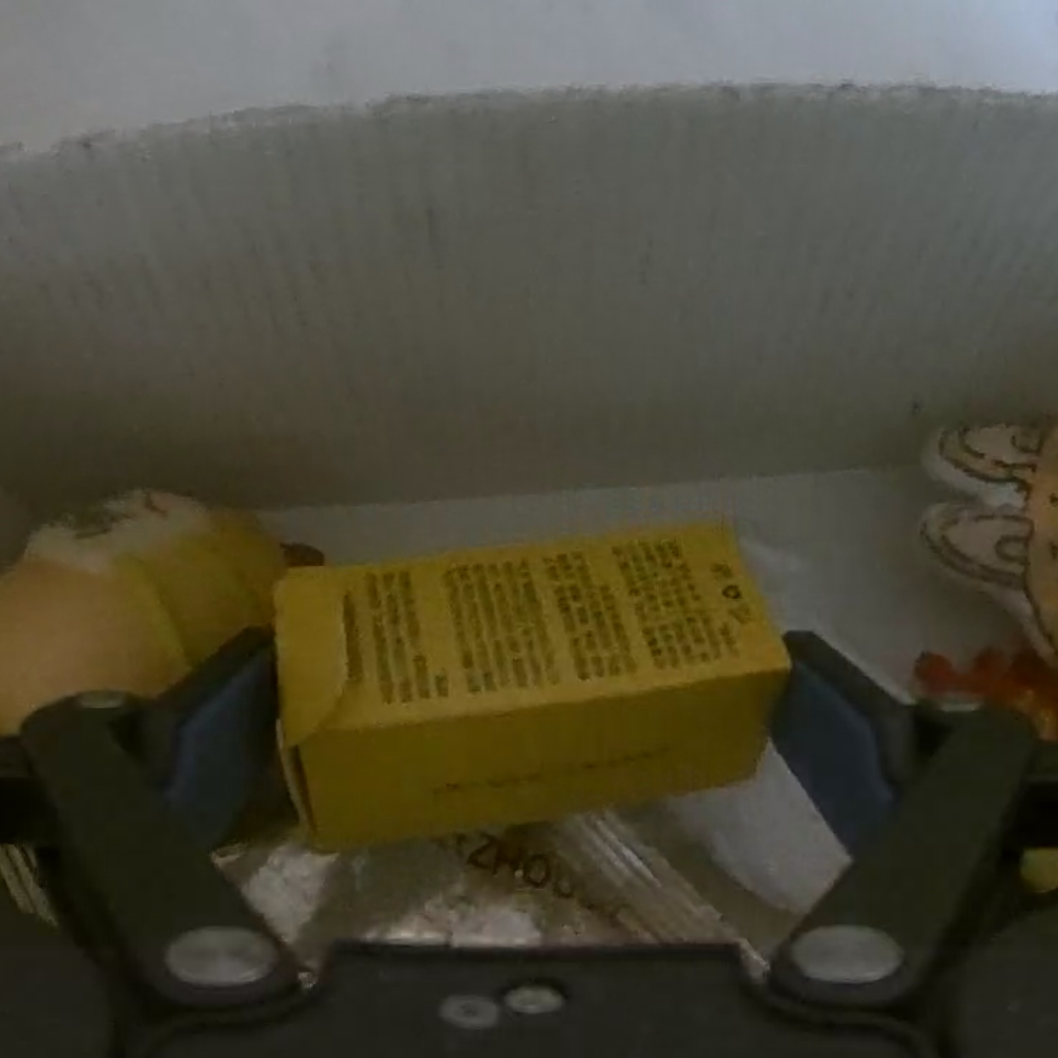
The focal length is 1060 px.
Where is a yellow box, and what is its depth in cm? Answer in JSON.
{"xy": [516, 681], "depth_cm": 12.1}
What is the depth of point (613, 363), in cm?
16.8
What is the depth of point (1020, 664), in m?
0.178
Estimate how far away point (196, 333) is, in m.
0.151
